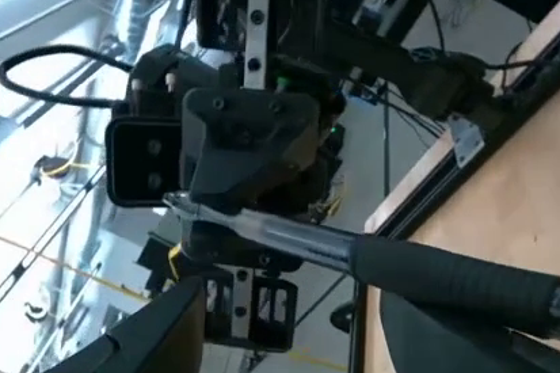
how far is the black pen @ (463, 284) off the gripper centerline, left or right?
[A] 1.2 inches to the left
[B] 1.2 inches to the right
B
what is distance of the black pen @ (463, 284) to the camera
[A] 6.4 inches
[B] 12.9 inches
[C] 25.8 inches
[D] 3.2 inches
D
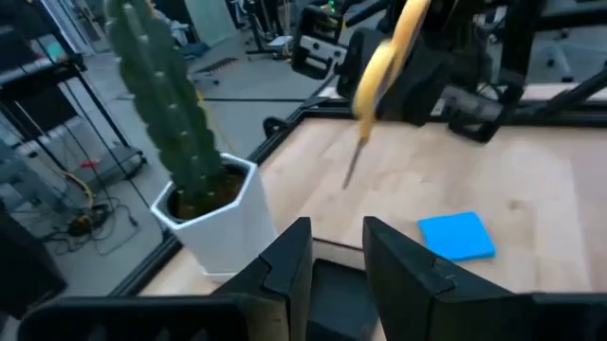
how far is the yellow-handled scissors @ (380, 65) off the gripper centerline, left or right?
[A] 1.2 inches to the left
[B] 1.2 inches to the right
B
what is distance of the yellow-handled scissors @ (380, 65) to the camera
[A] 3.5 inches
[B] 6.6 inches
B
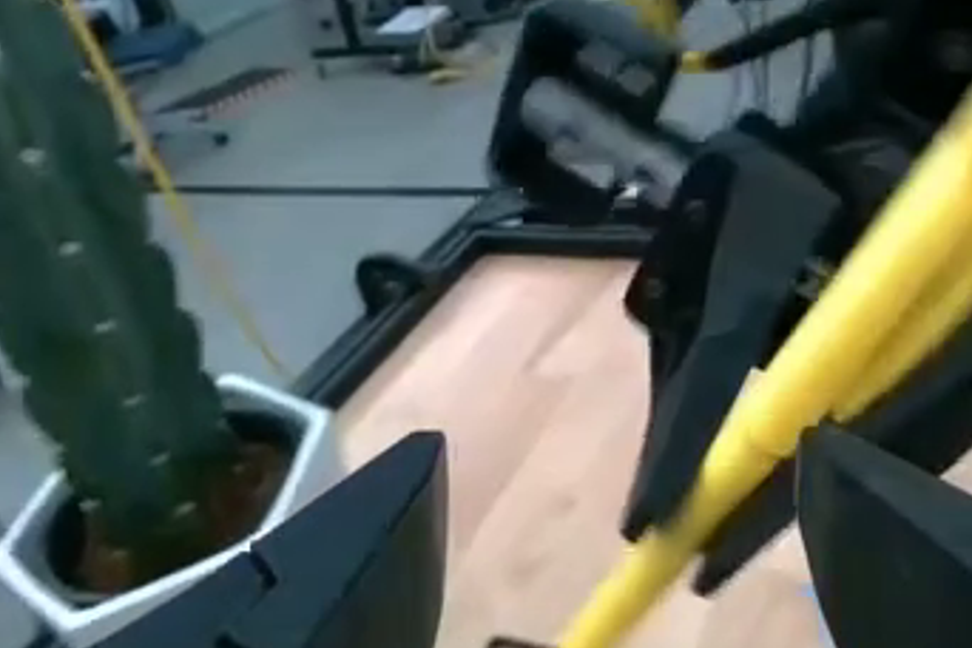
how far is the pen @ (837, 348) off the gripper centerline, left or right?
[A] 1.5 inches to the left
[B] 1.5 inches to the right
B
what is distance of the pen @ (837, 348) to the camera
[A] 8.8 inches
[B] 5.6 inches
B
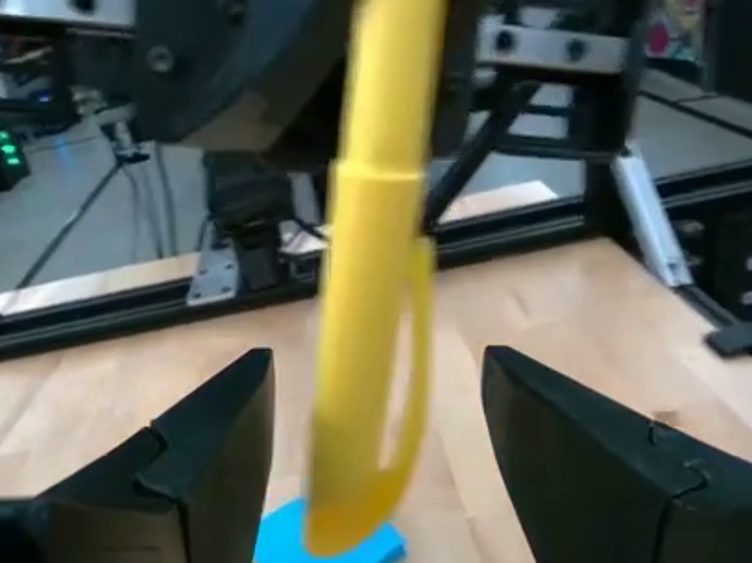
what is distance of the highlighter @ (379, 239) to the camera
[A] 5.7 inches
[B] 3.0 inches
B
